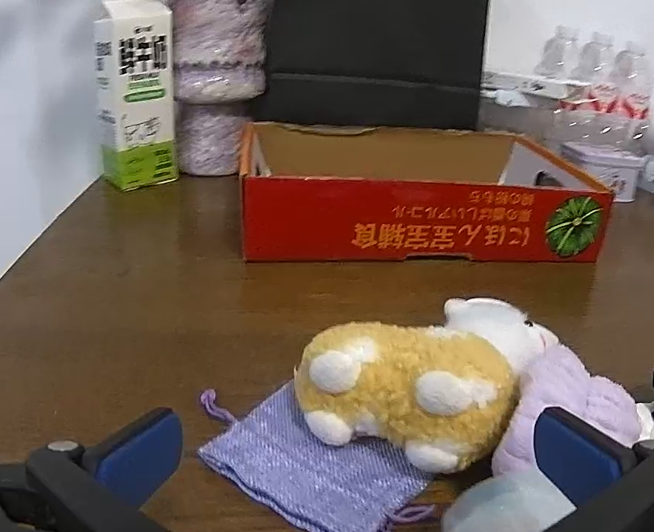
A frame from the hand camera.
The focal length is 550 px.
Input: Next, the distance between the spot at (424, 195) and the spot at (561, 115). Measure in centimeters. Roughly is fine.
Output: 41 cm
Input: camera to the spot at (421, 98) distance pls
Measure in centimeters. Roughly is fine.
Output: 64 cm
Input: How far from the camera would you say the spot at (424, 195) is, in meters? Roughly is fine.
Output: 0.43 m
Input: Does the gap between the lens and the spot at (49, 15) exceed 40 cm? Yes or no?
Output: Yes
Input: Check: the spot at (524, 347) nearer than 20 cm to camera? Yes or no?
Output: No
